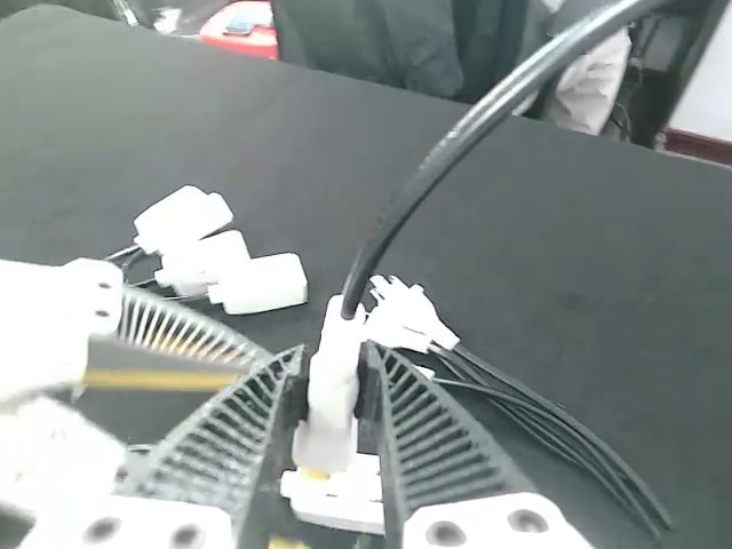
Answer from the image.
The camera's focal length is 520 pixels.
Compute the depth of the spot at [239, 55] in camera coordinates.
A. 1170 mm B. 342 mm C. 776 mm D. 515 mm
D
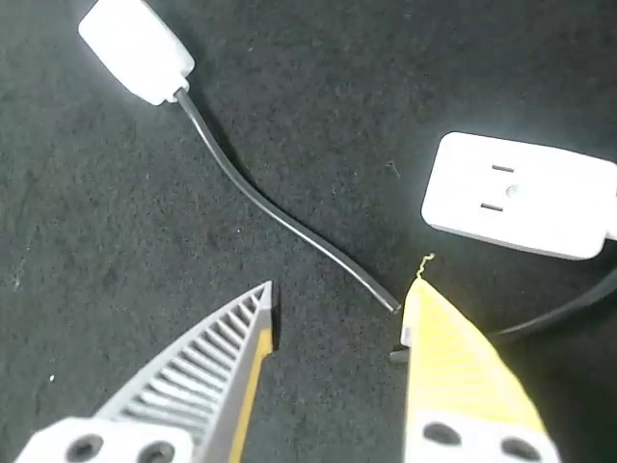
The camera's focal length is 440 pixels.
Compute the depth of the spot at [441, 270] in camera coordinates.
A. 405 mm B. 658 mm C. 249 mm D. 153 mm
D
